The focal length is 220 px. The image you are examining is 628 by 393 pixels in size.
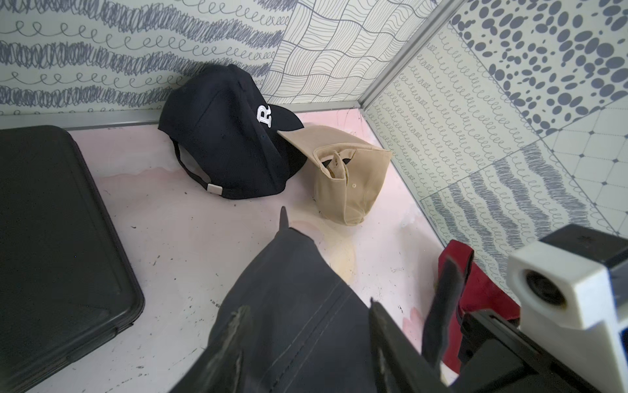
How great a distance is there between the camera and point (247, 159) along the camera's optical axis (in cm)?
31.1

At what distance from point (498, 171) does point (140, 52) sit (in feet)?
2.35

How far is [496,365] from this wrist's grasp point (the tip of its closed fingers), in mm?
139

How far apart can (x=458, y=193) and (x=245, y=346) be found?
67.1cm

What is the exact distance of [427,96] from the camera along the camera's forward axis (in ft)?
1.96

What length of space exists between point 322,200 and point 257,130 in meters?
0.13

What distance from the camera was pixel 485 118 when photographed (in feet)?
1.70

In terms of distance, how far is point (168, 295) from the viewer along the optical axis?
245 mm

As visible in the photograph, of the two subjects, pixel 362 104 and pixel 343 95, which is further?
pixel 362 104

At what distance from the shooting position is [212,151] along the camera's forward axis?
0.28 meters

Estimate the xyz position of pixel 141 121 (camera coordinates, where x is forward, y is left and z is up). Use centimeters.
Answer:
(32.5, 24.8, 9.6)

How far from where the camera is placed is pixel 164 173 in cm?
29.7

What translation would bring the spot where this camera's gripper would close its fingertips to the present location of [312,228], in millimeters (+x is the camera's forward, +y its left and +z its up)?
(290, -5, -10)

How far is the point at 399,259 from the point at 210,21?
0.50 meters

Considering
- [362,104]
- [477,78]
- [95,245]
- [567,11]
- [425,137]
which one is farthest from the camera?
[362,104]

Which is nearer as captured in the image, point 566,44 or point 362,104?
point 566,44

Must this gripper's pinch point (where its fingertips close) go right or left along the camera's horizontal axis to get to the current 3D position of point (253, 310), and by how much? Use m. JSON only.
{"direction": "left", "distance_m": 0.040}

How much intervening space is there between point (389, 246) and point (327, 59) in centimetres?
39.1

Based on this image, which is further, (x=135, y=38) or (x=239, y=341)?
(x=135, y=38)

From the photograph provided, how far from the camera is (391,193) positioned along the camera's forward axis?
55.4 centimetres

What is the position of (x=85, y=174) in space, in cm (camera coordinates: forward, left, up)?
(20.6, 21.0, 1.5)

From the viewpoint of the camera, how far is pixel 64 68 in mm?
245

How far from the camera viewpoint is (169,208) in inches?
11.14

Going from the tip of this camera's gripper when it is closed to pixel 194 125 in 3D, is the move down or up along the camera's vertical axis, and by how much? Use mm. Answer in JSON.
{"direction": "up", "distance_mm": 123}

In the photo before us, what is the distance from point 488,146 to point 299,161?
46.3cm

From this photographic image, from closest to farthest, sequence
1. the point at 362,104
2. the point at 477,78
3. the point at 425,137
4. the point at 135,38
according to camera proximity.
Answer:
the point at 135,38, the point at 477,78, the point at 425,137, the point at 362,104

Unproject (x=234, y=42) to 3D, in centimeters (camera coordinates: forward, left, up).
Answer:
(32.3, 11.0, 20.4)
